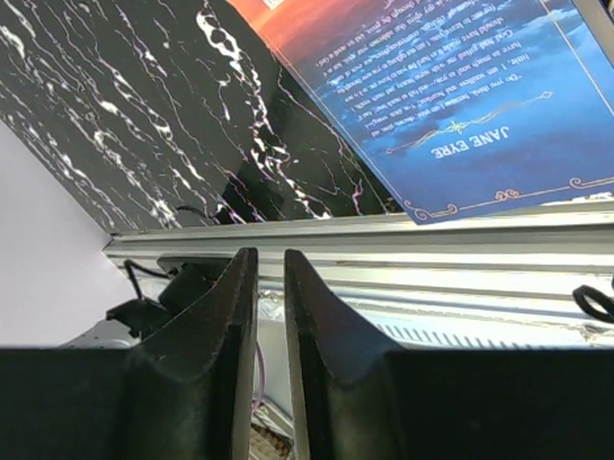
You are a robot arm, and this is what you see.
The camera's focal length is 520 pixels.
<question>State whether the blue book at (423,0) appears left or right of the gripper.</question>
<answer>Right</answer>
<question>how much further does the gripper need to advance to be level with the blue book
Give it in cm.</question>
<answer>About 12.4 cm</answer>
